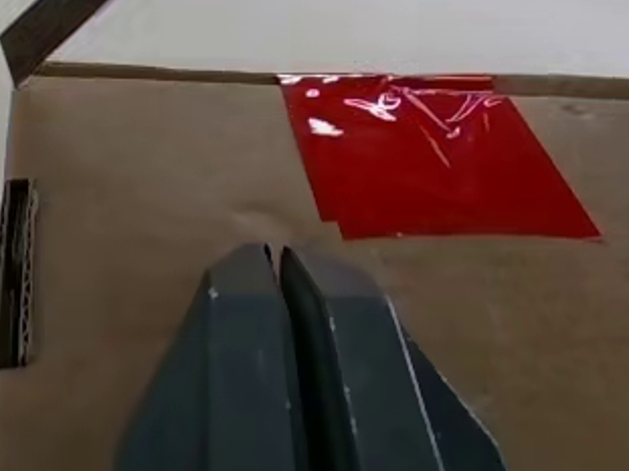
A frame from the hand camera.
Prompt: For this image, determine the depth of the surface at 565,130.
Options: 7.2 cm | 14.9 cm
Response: 14.9 cm

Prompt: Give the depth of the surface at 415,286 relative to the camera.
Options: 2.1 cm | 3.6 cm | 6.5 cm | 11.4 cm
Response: 11.4 cm

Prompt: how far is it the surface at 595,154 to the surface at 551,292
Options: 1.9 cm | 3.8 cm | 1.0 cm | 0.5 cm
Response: 3.8 cm

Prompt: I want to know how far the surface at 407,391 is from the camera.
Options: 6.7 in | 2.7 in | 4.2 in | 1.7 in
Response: 2.7 in

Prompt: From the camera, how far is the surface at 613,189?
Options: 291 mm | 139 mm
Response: 139 mm

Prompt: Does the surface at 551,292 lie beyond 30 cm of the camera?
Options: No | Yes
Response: No

